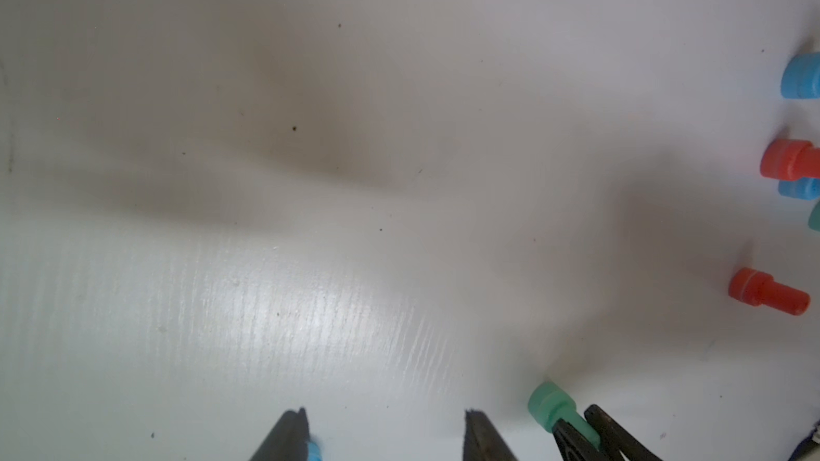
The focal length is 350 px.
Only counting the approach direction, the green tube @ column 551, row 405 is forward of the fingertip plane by 9.1cm.
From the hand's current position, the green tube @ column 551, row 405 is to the right.
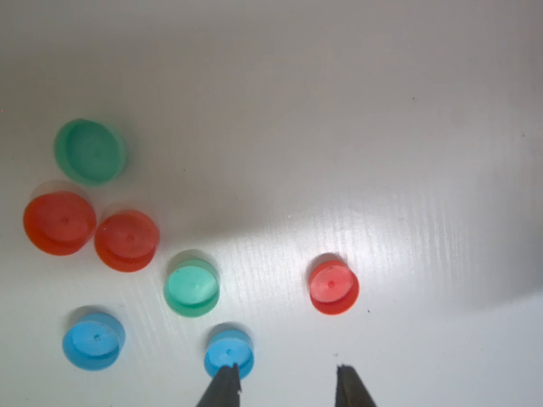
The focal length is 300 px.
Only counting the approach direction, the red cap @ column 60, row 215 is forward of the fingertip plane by 5.8cm.
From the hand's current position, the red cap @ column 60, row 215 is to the left.
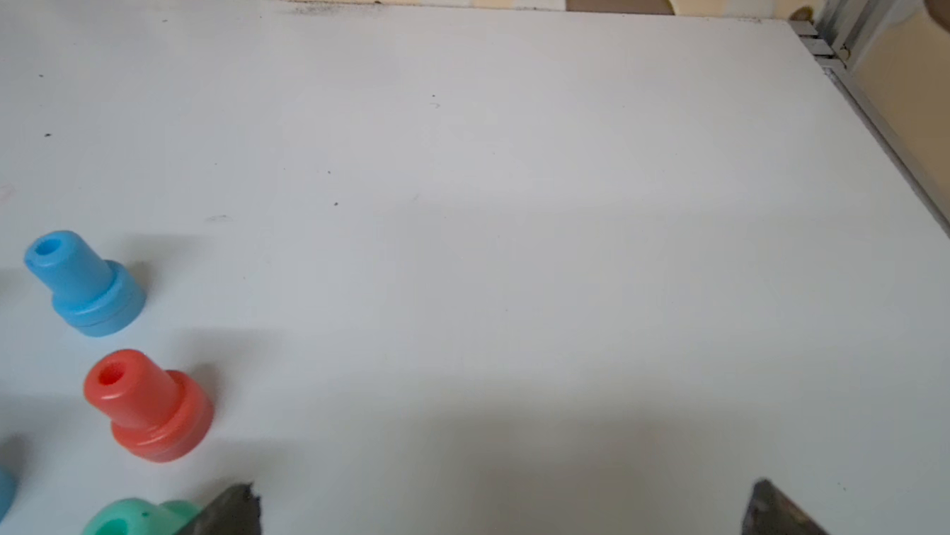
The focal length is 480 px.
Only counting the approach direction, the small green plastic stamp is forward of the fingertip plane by 1.4cm.
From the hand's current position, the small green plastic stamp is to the left.
